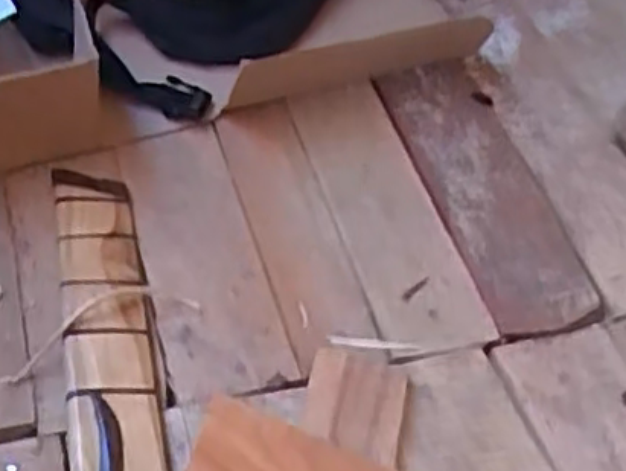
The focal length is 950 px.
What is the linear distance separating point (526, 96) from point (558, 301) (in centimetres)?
20.5

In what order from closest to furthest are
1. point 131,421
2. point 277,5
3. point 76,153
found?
point 131,421
point 76,153
point 277,5

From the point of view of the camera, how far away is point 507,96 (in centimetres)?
82.0

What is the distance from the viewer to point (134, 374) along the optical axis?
0.597m

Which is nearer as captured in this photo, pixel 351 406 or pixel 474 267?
pixel 351 406

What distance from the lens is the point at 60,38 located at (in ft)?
2.699

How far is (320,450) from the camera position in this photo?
0.557 m

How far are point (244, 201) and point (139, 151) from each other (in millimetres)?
97

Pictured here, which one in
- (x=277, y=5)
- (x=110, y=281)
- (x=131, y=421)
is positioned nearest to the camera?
(x=131, y=421)

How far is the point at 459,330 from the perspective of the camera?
670mm

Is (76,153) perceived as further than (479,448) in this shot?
Yes

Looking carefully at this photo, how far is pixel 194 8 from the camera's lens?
823 mm

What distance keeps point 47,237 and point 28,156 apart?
8.1 centimetres

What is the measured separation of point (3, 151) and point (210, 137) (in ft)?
0.549

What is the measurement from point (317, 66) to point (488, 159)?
0.504 feet

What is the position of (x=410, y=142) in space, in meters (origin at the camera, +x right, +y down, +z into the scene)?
(0.078, -0.075, 0.778)

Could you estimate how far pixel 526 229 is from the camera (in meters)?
0.735

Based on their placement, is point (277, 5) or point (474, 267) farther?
point (277, 5)

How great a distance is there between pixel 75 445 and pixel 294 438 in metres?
0.132

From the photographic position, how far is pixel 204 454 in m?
0.544

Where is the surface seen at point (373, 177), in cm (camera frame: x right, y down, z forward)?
(4.7, -4.6, 75.9)

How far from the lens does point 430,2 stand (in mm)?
911

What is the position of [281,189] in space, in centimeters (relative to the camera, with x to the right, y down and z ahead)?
(-2.5, -3.5, 72.9)
